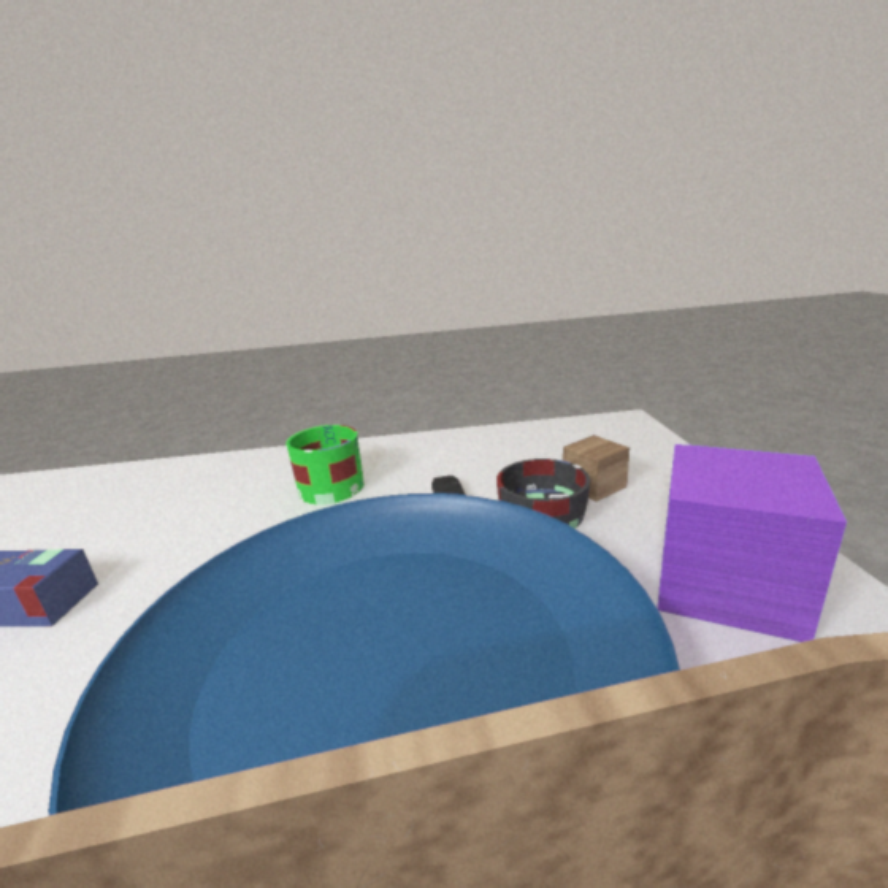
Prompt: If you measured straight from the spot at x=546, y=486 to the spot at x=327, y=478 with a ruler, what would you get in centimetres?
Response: Around 14 cm.

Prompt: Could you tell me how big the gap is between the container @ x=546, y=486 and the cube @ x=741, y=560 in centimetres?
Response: Around 4 cm.

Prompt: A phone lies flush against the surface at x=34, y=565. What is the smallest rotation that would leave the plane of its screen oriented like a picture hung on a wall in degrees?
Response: Around 90 degrees.

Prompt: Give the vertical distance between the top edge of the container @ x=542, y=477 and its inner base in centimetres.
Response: Around 2 cm.

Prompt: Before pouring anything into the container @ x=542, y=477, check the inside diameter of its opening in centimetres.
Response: Around 5 cm.

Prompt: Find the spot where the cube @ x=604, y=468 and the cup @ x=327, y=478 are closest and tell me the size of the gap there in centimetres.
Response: Around 13 cm.

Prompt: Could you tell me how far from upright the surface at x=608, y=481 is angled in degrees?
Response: Around 0 degrees.

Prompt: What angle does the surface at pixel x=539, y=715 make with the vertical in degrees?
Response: Around 90 degrees.

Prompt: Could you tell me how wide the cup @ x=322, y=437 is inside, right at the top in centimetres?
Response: Around 4 cm.

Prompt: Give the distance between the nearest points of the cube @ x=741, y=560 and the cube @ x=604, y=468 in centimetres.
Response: Around 5 cm.

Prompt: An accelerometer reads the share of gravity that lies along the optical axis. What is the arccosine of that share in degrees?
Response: Around 67 degrees.

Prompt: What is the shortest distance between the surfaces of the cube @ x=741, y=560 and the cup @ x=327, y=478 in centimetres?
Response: Around 19 cm.

